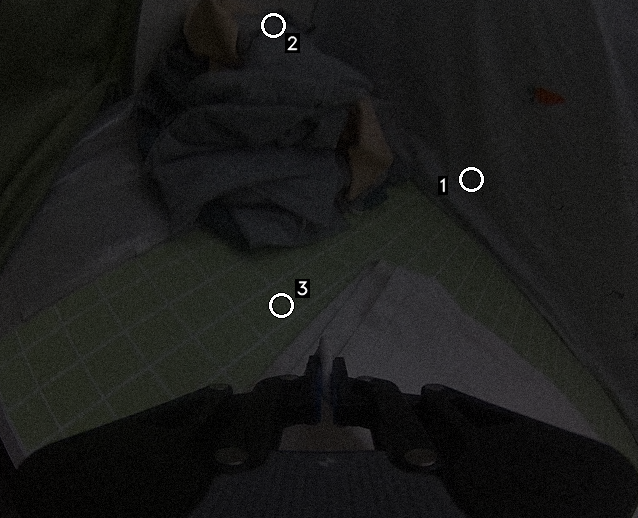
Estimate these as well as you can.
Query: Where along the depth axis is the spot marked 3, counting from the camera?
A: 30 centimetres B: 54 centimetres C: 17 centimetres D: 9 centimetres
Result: A
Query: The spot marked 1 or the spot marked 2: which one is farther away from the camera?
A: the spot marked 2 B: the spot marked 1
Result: B
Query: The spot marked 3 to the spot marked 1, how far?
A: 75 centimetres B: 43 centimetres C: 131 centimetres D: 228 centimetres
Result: B
